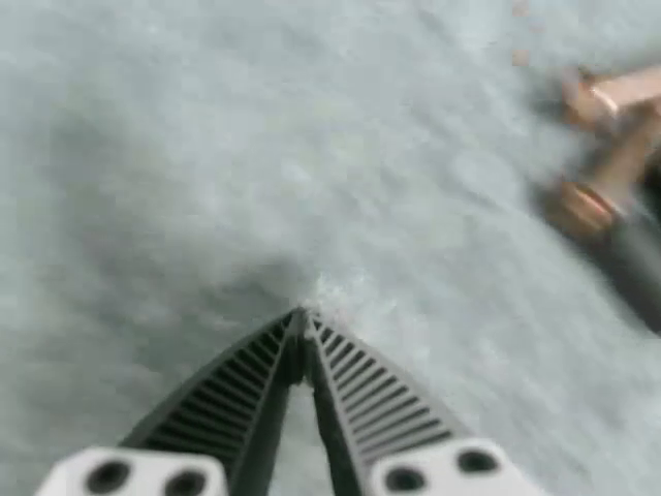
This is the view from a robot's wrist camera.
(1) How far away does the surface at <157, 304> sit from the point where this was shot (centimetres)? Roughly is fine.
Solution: roughly 15 cm
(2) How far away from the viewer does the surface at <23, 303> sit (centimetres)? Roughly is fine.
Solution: roughly 16 cm
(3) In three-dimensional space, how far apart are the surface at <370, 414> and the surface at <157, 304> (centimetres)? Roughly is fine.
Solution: roughly 9 cm
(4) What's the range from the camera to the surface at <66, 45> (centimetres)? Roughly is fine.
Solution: roughly 18 cm
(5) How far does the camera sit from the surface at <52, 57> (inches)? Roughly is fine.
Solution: roughly 7 in
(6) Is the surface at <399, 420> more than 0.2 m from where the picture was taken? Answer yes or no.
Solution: no
